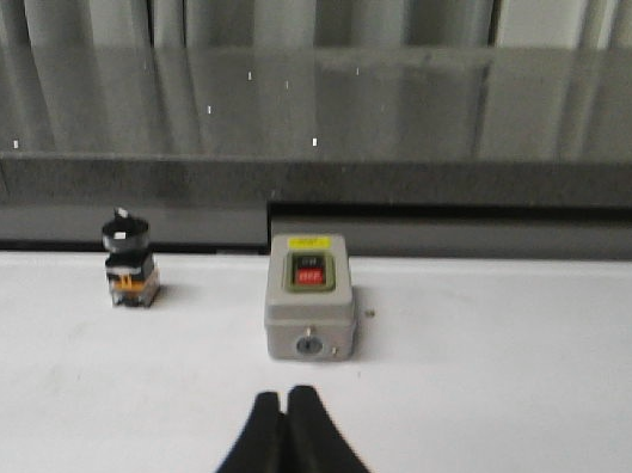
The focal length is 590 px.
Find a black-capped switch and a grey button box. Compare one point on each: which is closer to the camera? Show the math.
Black-capped switch: pixel (130, 258), depth ≈ 43.4 cm
Grey button box: pixel (308, 298), depth ≈ 37.6 cm
Compare the depths: 37.6 < 43.4
Closer: grey button box
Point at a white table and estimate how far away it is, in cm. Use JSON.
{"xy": [523, 395], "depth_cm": 36.7}
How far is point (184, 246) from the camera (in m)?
0.543
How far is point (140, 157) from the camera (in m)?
0.484
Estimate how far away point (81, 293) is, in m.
0.480
